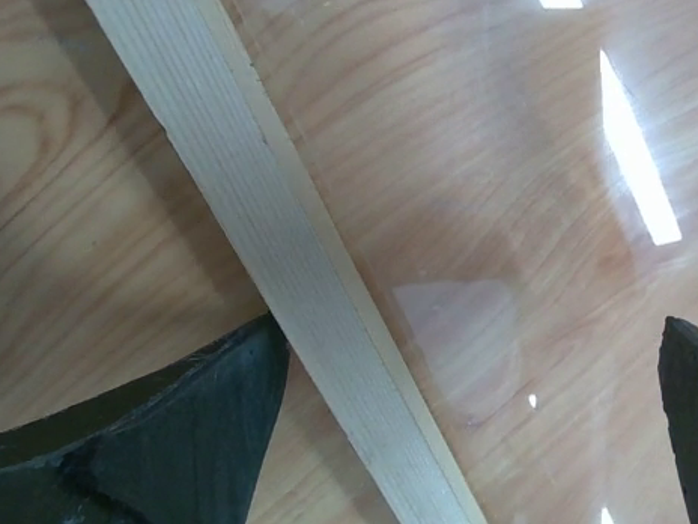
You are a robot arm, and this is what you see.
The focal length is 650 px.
The surface at [288, 100] from the surface at [631, 51], distance in inches?
~3.6in
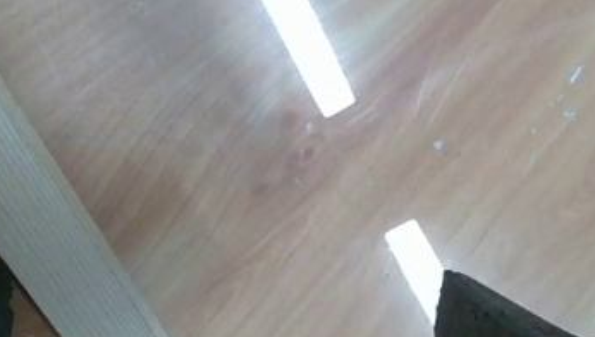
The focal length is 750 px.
The surface at [344, 322] from the surface at [288, 229], distance in inches?
~1.6in
